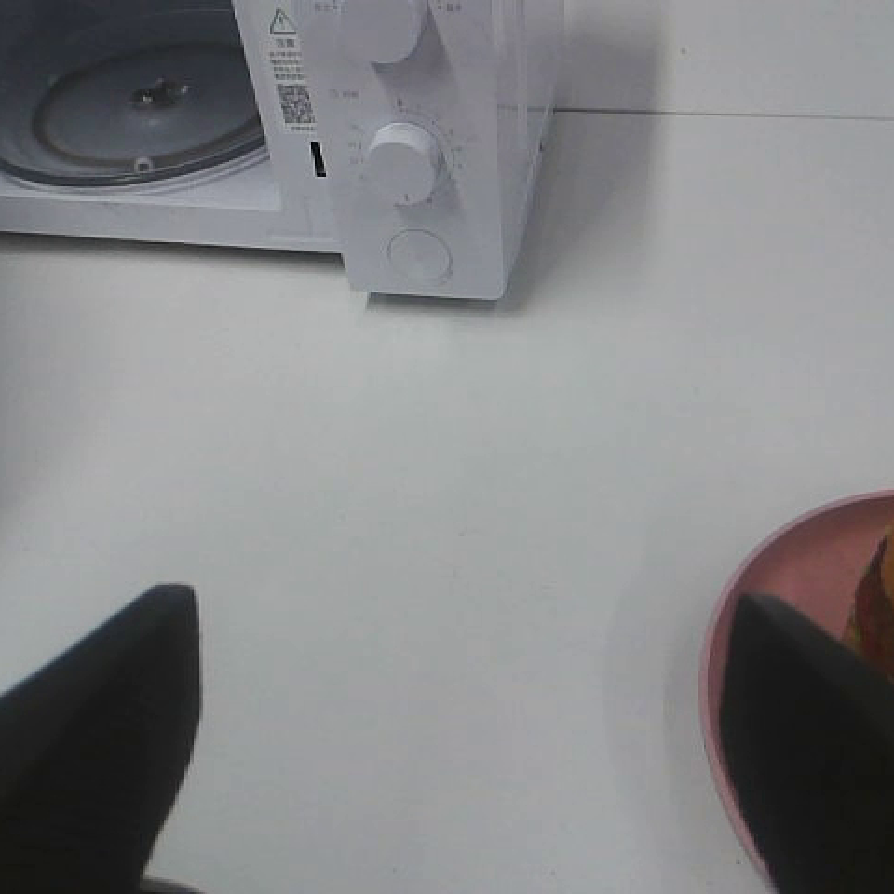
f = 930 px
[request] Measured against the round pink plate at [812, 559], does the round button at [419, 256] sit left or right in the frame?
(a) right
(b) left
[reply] (b) left
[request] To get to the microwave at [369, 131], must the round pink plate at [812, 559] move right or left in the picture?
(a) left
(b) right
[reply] (a) left
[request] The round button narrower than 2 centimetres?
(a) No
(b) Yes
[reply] (a) No
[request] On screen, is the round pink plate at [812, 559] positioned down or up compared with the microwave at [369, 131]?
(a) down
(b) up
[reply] (a) down
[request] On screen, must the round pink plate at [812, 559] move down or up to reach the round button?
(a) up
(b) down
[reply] (a) up
